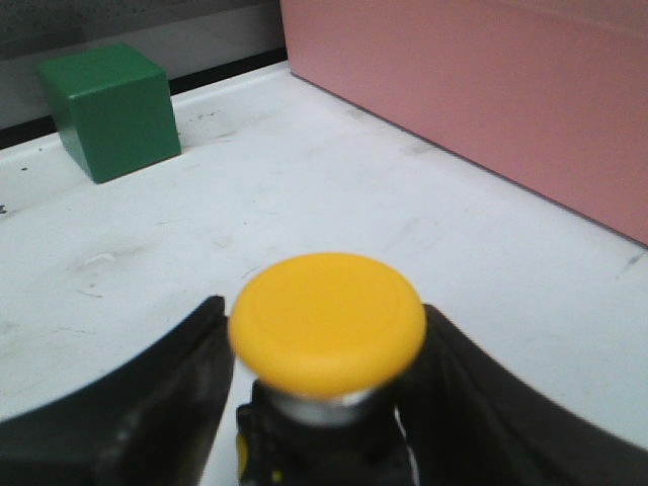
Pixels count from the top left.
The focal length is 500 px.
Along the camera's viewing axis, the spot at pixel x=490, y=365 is 3.5 inches out.
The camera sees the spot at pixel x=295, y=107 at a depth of 12.9 inches.
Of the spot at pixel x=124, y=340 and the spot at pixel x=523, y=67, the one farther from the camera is the spot at pixel x=523, y=67.
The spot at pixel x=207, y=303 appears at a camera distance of 4.3 inches.
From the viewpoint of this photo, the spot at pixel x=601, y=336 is 7.3 inches away.
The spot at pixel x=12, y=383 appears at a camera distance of 6.6 inches.
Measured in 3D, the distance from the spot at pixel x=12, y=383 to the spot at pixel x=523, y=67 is 9.2 inches.
